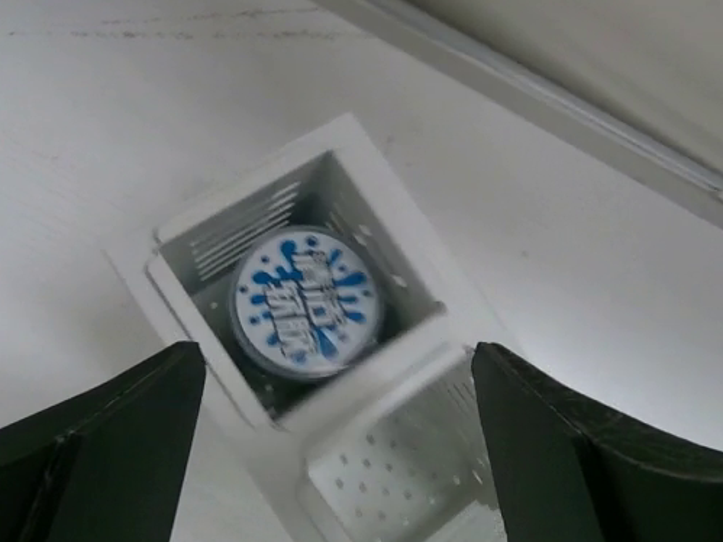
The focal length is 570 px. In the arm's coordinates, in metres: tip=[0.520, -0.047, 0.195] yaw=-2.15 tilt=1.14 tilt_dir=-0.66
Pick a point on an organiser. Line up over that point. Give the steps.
Organiser: pixel (203, 248)
Where the gripper would land: (316, 374)
Error right in the picture ≈ -0.043 m
Error up in the picture ≈ 0.049 m
Picture right, in the arm's axes = (cos(yaw), sin(yaw)) = (cos(-2.15), sin(-2.15)) = (-0.547, -0.837)
Picture up, in the arm's axes = (-sin(yaw), cos(yaw)) = (0.837, -0.547)
Move = error right × picture right + error up × picture up = -0.043 × (-0.547, -0.837) + 0.049 × (0.837, -0.547) = (0.065, 0.009) m
Target = tip + move = (0.520, -0.047) + (0.065, 0.009) = (0.585, -0.038) m
Distance to move = √(0.065² + 0.009²) = 0.066 m
Lined up before moving (within 0.02 m)? 0.066 ≥ 0.02, so no
